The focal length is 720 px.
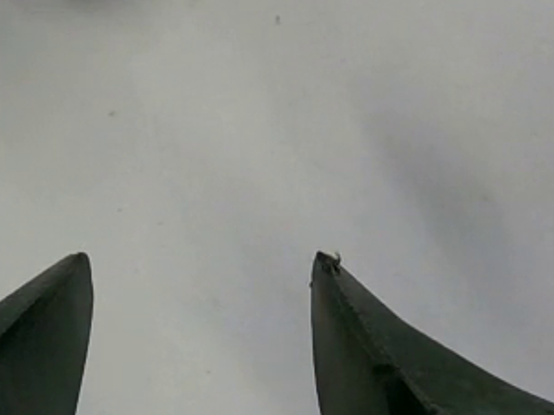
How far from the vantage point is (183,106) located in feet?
0.977

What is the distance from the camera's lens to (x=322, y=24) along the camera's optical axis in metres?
0.280

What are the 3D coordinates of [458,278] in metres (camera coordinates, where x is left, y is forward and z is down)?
(-0.080, 0.329, 0.032)

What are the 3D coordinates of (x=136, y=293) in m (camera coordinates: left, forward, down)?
(0.067, 0.341, 0.041)

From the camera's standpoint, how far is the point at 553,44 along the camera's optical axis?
0.281 meters

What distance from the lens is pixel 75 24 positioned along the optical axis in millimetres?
284

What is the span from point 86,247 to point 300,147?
0.111 m

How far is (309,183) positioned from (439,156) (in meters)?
0.055

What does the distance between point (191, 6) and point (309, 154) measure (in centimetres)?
7.8

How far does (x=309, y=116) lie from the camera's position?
0.298m

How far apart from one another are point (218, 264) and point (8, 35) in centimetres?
13.5

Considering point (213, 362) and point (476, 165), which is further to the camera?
point (213, 362)

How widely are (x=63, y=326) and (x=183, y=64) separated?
0.610 feet

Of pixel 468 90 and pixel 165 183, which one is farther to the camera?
pixel 165 183

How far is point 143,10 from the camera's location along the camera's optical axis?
0.281 meters

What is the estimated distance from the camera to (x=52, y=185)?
317 millimetres

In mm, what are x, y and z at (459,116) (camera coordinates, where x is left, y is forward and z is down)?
(-73, 295, -37)

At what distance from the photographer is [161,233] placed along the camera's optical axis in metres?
0.325

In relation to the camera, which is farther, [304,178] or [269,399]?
[269,399]

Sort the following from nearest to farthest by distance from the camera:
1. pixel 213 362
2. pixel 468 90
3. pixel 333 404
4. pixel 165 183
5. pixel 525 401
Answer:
pixel 525 401
pixel 333 404
pixel 468 90
pixel 165 183
pixel 213 362

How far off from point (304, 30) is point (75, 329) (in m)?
0.182

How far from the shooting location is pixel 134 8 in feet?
0.919

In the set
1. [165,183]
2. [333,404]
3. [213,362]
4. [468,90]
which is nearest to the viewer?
[333,404]
